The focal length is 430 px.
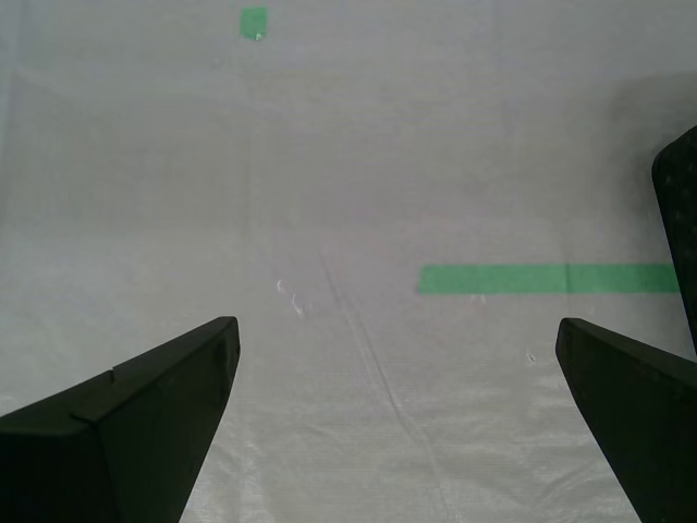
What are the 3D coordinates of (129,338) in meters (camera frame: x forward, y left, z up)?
(0.270, 0.146, -0.047)

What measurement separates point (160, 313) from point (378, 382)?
14.6 cm

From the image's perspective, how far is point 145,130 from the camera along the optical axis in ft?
0.961

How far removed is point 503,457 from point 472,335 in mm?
74

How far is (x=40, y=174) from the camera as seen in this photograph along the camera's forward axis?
0.952ft

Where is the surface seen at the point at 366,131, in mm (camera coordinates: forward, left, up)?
(288, -6, 91)

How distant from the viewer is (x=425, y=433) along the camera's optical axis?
0.842 feet

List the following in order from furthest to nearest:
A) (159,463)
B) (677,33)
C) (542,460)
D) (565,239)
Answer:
(677,33) → (565,239) → (542,460) → (159,463)

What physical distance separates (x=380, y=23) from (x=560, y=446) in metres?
0.303

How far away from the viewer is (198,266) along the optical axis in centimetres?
27.7

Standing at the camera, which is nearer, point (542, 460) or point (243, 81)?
point (542, 460)

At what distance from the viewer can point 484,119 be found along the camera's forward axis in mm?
288

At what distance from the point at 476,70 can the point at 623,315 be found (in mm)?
189

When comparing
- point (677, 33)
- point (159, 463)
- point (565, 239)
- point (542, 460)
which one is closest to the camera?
point (159, 463)

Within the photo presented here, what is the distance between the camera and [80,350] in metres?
0.270

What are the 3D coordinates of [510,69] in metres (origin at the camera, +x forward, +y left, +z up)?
(0.293, -0.105, 0.136)

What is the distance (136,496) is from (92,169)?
0.287m

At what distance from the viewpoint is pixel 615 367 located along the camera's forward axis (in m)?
0.084

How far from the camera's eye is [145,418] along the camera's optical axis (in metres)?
0.068

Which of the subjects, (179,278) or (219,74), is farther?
(219,74)

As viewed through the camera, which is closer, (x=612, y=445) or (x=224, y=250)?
(x=612, y=445)

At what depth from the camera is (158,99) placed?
29.6 cm

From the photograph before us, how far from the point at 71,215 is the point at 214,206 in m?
0.098
